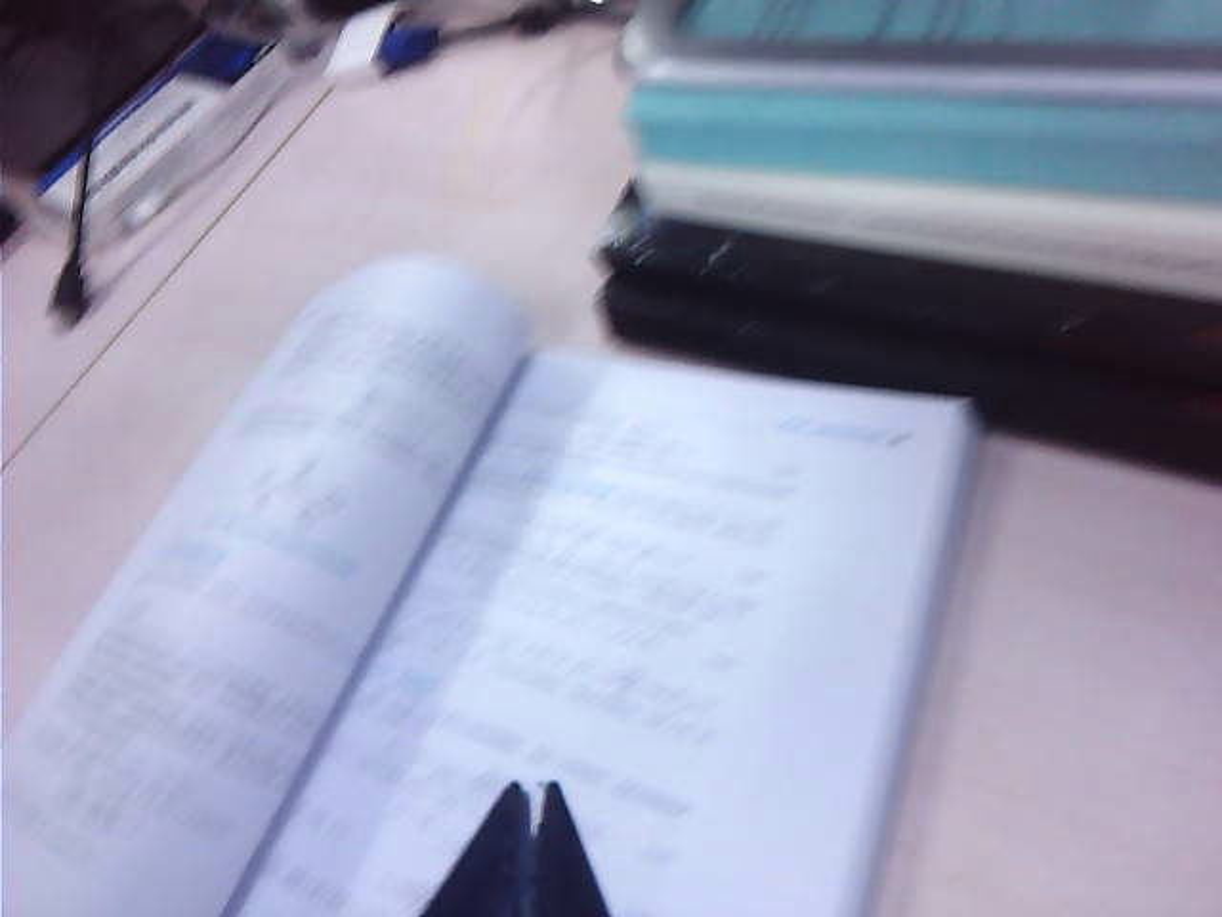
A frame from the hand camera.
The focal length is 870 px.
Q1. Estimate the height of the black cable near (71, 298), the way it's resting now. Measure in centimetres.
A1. Approximately 3.0 cm.

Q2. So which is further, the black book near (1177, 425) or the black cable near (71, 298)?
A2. The black cable.

